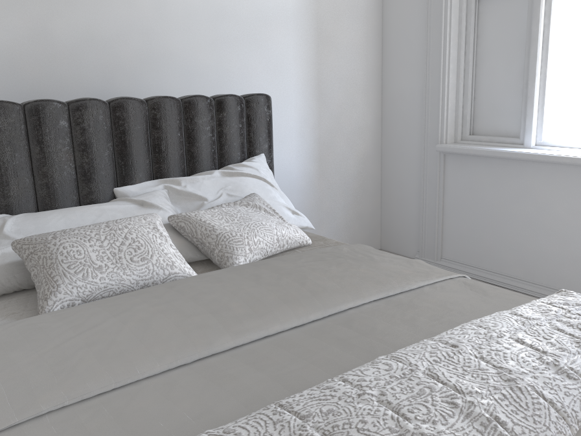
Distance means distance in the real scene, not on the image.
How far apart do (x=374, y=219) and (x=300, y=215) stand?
1.55 meters

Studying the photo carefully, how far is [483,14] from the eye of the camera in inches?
136

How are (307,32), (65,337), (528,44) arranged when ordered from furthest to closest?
(307,32), (528,44), (65,337)

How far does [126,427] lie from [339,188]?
297 centimetres

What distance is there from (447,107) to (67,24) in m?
2.22

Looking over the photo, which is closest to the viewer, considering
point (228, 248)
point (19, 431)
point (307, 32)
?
point (19, 431)

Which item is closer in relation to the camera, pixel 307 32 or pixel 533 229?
pixel 533 229

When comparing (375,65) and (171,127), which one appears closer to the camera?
(171,127)

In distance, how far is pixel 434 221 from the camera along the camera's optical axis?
3.79 meters

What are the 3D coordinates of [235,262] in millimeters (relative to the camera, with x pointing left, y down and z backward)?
(199, 162, -2088)

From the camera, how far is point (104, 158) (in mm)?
2488

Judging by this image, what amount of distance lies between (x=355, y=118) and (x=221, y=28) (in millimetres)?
1147

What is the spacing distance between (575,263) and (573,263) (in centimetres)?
1

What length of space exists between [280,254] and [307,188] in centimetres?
151

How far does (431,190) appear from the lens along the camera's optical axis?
377 centimetres

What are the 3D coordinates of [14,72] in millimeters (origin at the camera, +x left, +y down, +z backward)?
(1274, -670, -2695)

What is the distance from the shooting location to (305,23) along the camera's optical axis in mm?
3574

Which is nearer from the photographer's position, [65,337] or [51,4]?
[65,337]

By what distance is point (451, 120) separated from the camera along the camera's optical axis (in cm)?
362

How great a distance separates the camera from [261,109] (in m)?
2.89

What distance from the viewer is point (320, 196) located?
387 cm

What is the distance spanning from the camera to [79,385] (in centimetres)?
126

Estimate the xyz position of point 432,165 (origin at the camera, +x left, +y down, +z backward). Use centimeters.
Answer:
(-93, -34, -374)
